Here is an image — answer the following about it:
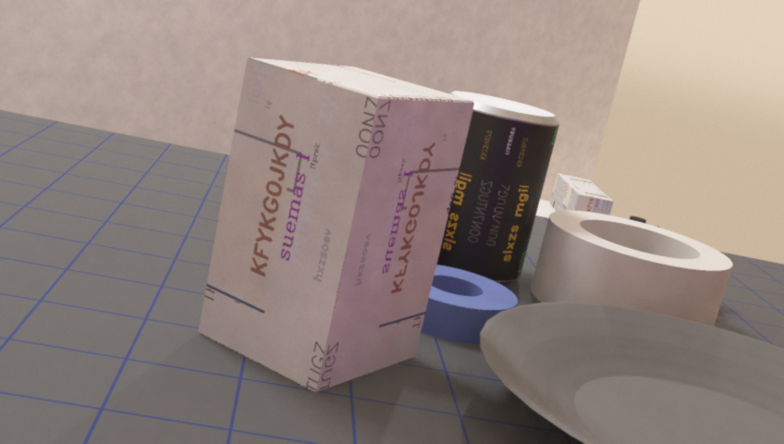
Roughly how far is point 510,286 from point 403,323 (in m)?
0.191

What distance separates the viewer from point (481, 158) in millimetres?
592

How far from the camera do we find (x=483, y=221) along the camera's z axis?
600mm

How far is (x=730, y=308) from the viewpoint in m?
0.693

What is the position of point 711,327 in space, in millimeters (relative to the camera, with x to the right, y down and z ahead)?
(176, 58, 541)

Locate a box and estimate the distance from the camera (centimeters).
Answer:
[331, 219], 39.4 centimeters

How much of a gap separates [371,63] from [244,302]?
4.437m

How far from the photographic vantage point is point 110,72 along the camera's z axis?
397.4 cm

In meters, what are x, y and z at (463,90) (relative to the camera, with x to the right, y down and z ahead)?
(0.381, -0.701, 5.231)

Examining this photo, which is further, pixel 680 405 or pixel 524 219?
pixel 524 219

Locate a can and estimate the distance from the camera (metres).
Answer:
(497, 188), 0.595 metres

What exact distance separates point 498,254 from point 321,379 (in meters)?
0.228

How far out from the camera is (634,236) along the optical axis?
653 millimetres

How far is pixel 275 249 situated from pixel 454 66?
4.809m

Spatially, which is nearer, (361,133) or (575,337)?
(361,133)

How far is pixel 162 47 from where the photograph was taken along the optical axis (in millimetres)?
4079

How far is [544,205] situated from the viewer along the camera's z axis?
2.116 metres

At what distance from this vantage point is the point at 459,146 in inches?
17.34

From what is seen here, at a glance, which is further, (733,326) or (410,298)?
(733,326)
